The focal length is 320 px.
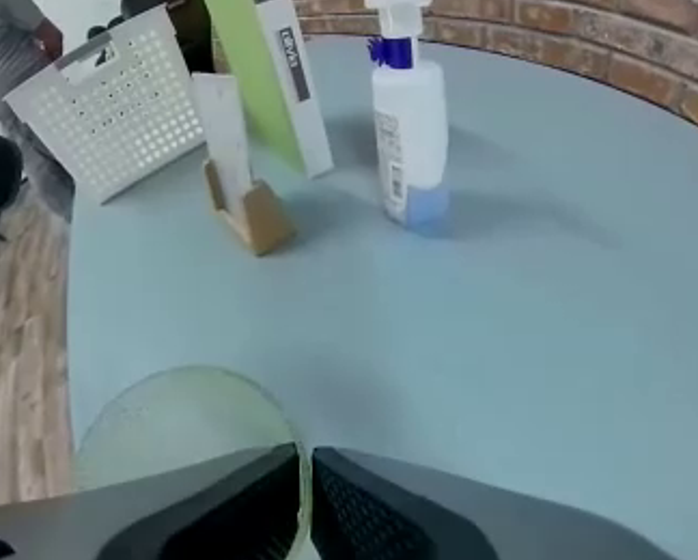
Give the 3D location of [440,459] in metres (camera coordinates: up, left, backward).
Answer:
(-0.095, -0.051, -0.159)

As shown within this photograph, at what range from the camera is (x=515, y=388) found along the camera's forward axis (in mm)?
176

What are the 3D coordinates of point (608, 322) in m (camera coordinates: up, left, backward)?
(-0.026, -0.173, -0.189)

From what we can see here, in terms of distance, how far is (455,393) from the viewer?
0.181 meters

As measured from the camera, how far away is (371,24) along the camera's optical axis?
72.2 cm

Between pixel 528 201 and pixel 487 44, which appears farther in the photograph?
pixel 487 44

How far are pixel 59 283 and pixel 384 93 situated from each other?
2250mm

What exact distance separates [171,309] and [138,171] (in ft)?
1.013

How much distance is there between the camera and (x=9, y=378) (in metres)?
1.121

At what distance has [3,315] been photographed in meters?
1.451

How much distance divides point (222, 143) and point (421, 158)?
0.162 meters

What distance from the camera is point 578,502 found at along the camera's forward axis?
13.1 centimetres

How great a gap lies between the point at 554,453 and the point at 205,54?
1.745 meters

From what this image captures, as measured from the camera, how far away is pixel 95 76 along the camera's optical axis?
12.11 inches

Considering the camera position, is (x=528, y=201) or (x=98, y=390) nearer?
(x=98, y=390)

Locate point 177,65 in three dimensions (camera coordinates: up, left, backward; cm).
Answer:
(30.6, 23.2, -37.2)

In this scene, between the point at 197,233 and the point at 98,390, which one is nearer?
the point at 98,390

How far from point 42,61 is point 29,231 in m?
2.214

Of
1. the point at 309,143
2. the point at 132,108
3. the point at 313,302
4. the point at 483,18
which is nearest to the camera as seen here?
the point at 313,302

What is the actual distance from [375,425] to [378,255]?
0.425 ft

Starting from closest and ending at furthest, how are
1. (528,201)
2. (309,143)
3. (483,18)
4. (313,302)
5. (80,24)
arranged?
1. (313,302)
2. (528,201)
3. (309,143)
4. (483,18)
5. (80,24)

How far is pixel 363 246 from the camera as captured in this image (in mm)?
264

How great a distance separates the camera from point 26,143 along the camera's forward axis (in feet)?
3.292
